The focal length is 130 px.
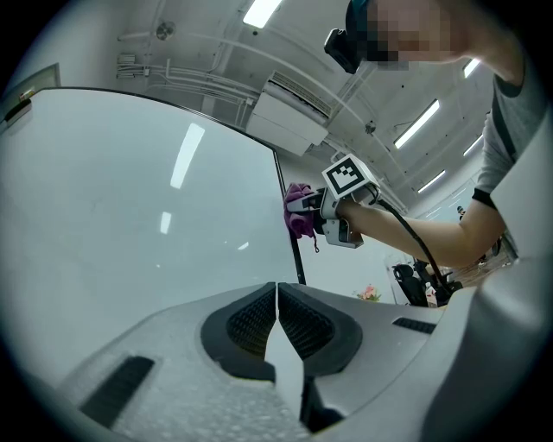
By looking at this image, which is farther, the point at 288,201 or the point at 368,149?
the point at 368,149

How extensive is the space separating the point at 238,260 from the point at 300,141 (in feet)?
5.862

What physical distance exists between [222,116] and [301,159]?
144.8cm

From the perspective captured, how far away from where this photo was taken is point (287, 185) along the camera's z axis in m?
1.612

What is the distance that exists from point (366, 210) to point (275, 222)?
19.5 centimetres

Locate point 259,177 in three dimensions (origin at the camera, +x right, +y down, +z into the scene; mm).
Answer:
(-47, -115, 358)

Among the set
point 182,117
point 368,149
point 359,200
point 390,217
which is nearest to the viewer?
point 390,217

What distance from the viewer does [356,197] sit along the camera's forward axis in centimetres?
23.7

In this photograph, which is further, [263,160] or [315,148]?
[315,148]

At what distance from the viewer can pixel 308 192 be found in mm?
310

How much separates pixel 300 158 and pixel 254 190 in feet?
7.030

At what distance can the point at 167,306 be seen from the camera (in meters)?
0.118

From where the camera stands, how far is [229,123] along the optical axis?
1571 mm

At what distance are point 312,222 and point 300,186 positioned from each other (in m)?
0.096

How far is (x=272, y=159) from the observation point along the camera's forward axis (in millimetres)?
456

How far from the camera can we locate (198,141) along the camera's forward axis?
0.923 ft

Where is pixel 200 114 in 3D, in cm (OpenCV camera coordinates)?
(-25.6, -35.0, 33.4)

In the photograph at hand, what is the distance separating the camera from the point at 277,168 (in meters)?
0.440

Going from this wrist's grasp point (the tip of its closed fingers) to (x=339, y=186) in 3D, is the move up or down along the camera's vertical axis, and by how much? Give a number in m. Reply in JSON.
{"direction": "up", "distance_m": 0.109}

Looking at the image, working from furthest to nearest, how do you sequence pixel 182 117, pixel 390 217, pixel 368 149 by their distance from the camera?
pixel 368 149 > pixel 182 117 > pixel 390 217

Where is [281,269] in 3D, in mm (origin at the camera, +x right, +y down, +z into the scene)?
(10, 104, 251)

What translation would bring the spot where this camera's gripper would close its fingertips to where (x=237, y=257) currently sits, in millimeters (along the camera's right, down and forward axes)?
(-74, 14, 102)

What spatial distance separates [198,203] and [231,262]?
120 millimetres

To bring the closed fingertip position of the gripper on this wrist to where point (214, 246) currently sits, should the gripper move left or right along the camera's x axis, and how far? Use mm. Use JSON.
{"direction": "left", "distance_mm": 108}

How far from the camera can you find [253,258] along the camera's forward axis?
22.9 centimetres

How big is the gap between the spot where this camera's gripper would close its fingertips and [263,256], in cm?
13.9
